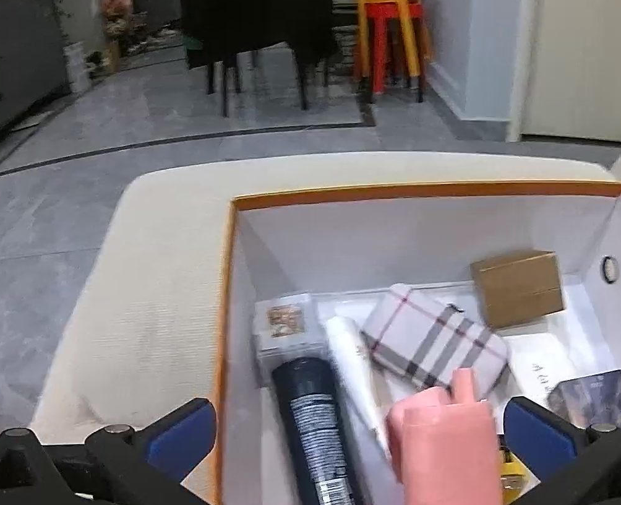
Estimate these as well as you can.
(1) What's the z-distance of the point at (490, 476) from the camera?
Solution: It's about 200 millimeters away.
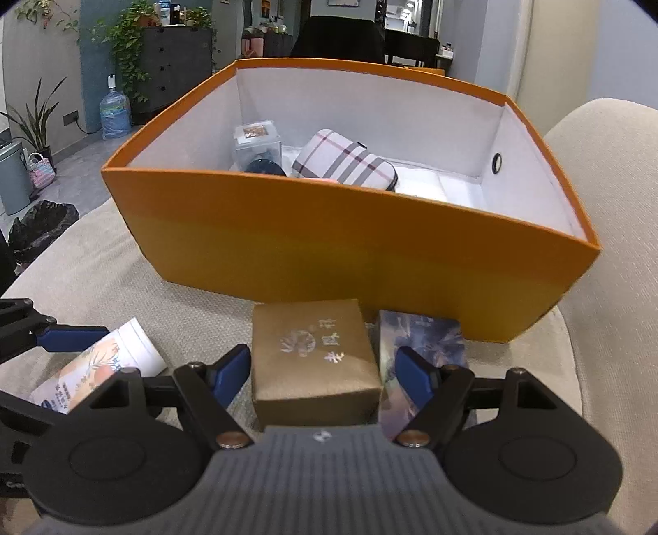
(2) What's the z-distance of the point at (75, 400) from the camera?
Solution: It's about 121 millimeters away.
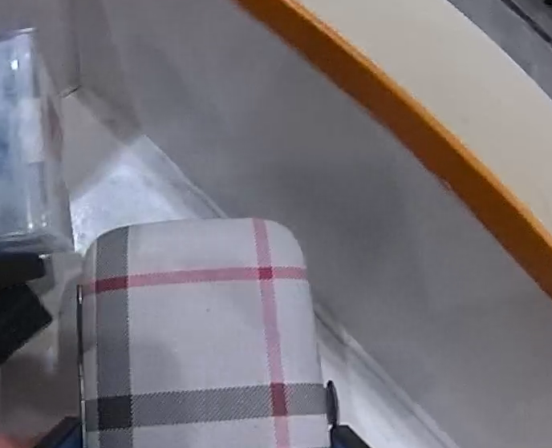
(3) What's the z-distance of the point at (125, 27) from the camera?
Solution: It's about 178 millimeters away.
